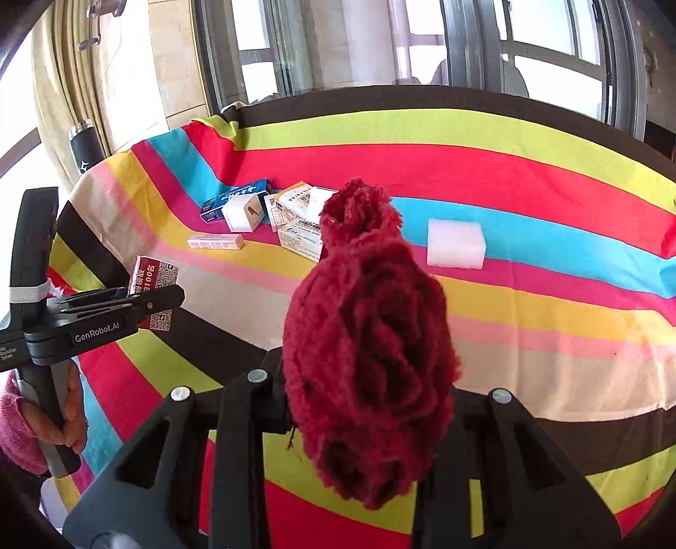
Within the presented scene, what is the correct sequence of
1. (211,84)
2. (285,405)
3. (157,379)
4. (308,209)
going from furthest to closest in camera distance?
(211,84), (308,209), (157,379), (285,405)

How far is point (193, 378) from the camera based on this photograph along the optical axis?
0.600 ft

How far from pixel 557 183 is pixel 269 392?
323 millimetres

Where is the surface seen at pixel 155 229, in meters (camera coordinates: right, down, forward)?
(-0.319, -0.068, 0.360)

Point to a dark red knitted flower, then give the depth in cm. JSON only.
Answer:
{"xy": [368, 359], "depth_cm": 5.4}

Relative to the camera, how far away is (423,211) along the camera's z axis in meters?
0.295

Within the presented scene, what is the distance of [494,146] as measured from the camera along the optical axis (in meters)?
0.229

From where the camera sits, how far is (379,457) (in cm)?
4.9

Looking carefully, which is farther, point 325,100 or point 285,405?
point 325,100

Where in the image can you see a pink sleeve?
[14,438]

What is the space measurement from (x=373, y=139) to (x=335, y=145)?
2.24 inches

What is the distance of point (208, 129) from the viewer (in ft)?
1.196

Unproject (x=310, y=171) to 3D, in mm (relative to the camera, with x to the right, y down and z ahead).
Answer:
(-45, -144, 364)

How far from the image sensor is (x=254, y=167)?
409 mm

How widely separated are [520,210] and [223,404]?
31.1 centimetres

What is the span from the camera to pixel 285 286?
0.257 meters

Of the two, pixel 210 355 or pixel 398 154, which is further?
pixel 398 154

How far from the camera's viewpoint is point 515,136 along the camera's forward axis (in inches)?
8.34

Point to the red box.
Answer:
(147, 274)

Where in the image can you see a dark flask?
(85, 146)

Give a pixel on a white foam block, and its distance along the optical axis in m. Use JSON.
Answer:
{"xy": [455, 244], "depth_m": 0.235}

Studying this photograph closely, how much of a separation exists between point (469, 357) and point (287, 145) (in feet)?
1.211
